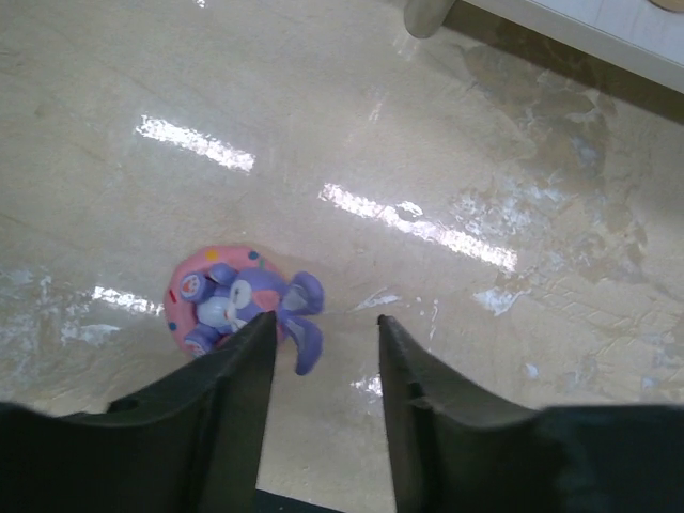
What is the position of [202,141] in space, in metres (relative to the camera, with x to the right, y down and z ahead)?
(-0.077, -0.062, 0.218)

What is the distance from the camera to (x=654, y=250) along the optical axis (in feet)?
0.825

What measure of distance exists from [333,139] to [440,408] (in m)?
0.181

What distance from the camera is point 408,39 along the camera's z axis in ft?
0.758

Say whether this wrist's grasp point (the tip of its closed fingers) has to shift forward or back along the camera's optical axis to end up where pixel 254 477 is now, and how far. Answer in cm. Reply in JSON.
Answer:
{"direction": "back", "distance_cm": 4.7}

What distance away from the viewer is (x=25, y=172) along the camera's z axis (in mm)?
207

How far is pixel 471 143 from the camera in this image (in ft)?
0.776

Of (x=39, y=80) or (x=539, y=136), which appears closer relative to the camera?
(x=39, y=80)

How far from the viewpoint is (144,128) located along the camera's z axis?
0.703 ft

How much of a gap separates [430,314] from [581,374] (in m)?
0.102

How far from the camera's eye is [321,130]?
226 millimetres

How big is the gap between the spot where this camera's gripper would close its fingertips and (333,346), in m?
0.084

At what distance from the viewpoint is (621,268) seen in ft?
0.816

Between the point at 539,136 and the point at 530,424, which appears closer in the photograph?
the point at 530,424

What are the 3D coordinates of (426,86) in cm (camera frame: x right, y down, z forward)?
(4.4, -9.8, 23.3)

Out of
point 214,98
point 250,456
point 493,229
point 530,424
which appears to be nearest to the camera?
point 530,424

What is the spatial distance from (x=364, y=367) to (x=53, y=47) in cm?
23.1

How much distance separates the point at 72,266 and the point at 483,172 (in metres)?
0.227

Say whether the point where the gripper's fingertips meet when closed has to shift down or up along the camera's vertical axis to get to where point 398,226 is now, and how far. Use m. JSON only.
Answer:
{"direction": "up", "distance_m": 0.043}

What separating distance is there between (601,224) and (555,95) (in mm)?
81

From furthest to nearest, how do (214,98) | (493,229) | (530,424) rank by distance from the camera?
(493,229) > (214,98) > (530,424)

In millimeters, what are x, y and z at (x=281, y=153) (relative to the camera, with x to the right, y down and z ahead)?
(-36, -57, 224)

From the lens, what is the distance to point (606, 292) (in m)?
0.248

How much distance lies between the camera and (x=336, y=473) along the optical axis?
9.07 inches

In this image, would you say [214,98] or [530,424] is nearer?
[530,424]

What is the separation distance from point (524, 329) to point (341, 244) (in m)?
0.118

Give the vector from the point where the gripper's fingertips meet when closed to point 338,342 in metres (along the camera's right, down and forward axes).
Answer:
(0.002, 0.021, 0.081)
